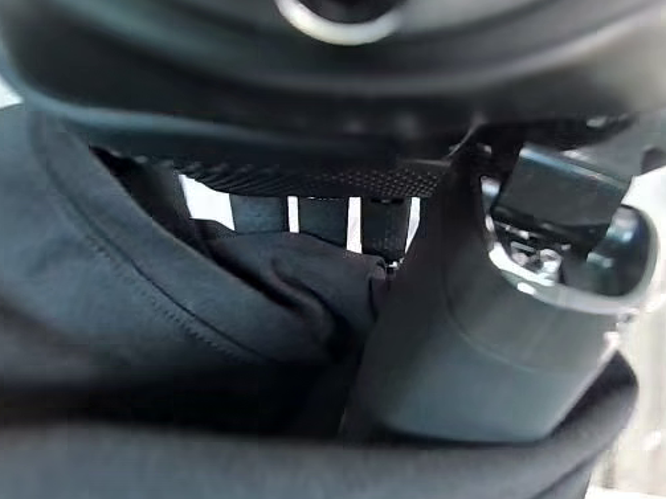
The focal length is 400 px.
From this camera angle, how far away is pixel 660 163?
58 millimetres

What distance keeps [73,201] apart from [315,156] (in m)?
0.076

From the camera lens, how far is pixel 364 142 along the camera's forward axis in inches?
2.53

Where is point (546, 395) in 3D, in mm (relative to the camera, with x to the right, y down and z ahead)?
(36, 25, 64)

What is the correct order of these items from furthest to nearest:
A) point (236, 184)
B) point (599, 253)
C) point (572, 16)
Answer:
point (236, 184) > point (599, 253) > point (572, 16)

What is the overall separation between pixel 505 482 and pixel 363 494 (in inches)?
1.02

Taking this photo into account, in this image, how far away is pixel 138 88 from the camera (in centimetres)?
5.6

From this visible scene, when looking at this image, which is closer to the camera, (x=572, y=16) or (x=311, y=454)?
(x=572, y=16)

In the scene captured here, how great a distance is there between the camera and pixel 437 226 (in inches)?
2.70

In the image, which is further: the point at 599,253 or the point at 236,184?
the point at 236,184

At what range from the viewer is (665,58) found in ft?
0.149

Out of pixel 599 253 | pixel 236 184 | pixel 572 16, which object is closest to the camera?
pixel 572 16

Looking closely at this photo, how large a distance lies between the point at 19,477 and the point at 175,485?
2.5cm

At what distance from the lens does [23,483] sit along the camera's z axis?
65 millimetres

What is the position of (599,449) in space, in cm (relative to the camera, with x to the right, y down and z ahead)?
(5.5, 4.1, 7.7)

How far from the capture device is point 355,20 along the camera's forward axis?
4.5cm

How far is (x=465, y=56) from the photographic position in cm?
4.6

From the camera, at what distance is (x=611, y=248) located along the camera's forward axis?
63 millimetres

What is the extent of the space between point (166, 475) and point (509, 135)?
78 mm

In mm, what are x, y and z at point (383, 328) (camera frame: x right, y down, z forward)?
(10, 17, 82)

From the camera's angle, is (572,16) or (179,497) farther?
(179,497)

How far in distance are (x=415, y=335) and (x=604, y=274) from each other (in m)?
0.032
